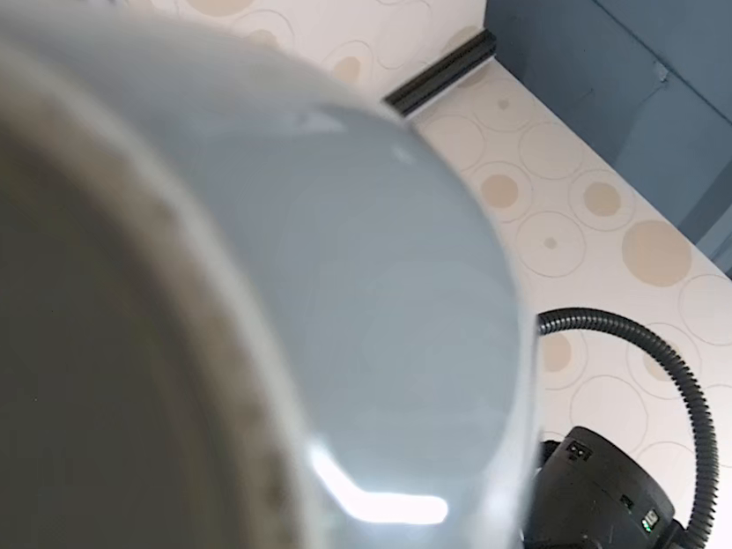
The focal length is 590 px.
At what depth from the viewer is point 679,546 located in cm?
22.9

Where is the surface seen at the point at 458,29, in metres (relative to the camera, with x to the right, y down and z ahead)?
(0.154, -0.364, 0.958)

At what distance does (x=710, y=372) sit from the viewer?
29.46 inches

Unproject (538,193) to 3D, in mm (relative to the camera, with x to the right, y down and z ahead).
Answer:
(269, -115, 887)

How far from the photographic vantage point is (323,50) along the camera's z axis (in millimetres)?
808

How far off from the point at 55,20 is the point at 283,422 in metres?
0.040

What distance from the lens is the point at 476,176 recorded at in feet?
2.957

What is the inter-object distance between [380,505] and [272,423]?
0.046ft

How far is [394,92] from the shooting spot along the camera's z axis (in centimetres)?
95.7

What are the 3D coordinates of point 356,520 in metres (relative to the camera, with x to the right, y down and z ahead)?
(-0.001, 0.021, 0.054)

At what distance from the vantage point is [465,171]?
90.6cm

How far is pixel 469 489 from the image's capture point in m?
0.071

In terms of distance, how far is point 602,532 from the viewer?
0.226 m

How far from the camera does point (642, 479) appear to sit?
229 millimetres
